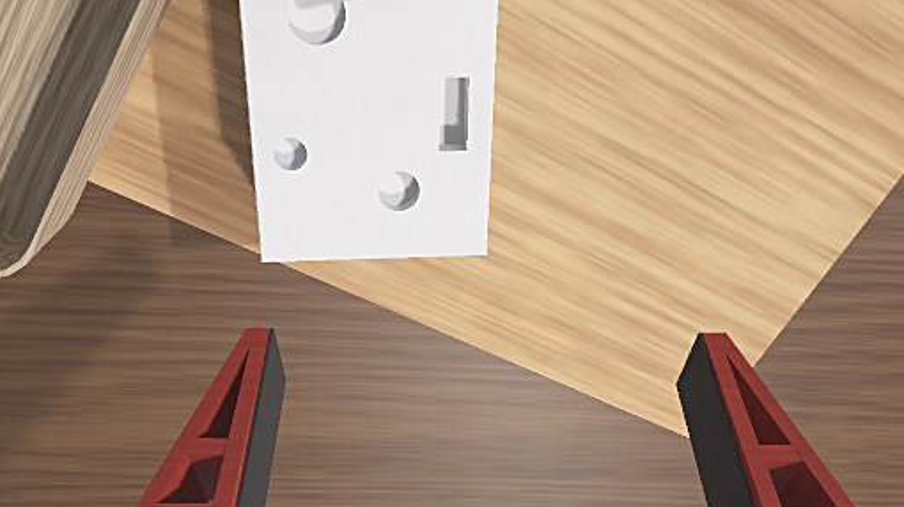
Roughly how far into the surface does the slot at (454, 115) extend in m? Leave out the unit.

0.008

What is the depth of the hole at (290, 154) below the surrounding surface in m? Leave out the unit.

0.005

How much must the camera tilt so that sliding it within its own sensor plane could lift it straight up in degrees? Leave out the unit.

65

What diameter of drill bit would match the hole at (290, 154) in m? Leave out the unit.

0.011

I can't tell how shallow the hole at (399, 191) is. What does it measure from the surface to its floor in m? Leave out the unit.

0.006

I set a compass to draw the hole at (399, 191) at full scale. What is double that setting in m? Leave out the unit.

0.014

